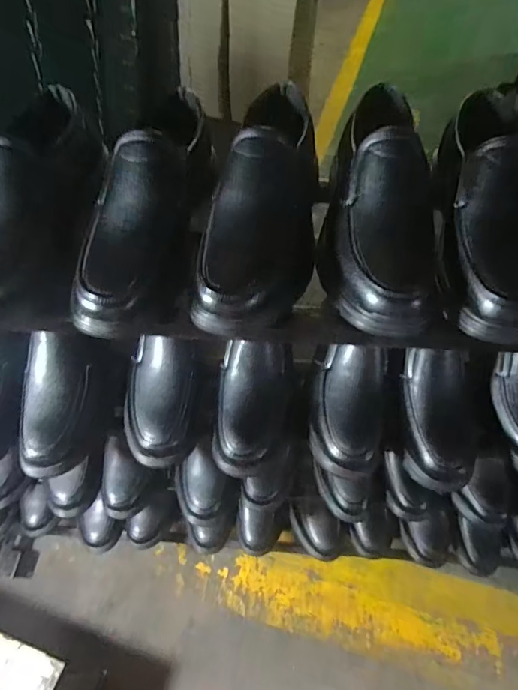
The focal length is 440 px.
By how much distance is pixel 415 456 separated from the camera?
0.52 m

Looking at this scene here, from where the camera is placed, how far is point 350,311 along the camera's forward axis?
0.38 meters

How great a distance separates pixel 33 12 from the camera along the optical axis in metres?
1.73

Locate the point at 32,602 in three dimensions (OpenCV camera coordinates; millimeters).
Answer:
(-582, 663, 1137)

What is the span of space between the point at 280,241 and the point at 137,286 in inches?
5.08

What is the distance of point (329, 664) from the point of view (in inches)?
43.04

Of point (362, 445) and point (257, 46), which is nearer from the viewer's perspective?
point (362, 445)

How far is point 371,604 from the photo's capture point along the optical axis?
1.15 metres

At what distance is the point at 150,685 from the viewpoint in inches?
42.28

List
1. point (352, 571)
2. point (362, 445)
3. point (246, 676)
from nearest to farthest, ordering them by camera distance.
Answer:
1. point (362, 445)
2. point (246, 676)
3. point (352, 571)

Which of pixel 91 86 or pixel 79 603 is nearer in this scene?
pixel 79 603

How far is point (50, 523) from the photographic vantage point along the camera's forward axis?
3.012 ft

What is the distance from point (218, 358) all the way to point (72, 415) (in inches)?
7.59

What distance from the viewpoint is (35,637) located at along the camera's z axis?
1107mm

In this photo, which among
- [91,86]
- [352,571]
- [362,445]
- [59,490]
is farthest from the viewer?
[91,86]

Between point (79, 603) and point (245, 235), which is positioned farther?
point (79, 603)

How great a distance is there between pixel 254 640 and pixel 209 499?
65.0 cm

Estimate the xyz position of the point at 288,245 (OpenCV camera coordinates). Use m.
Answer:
(0.026, -0.088, 0.392)

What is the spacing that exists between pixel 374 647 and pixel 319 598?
169 millimetres

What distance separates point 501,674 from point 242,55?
2570mm

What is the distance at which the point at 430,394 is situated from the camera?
53.0 cm

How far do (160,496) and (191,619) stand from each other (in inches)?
17.95

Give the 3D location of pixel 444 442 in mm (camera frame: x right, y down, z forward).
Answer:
(212, 112, 505)
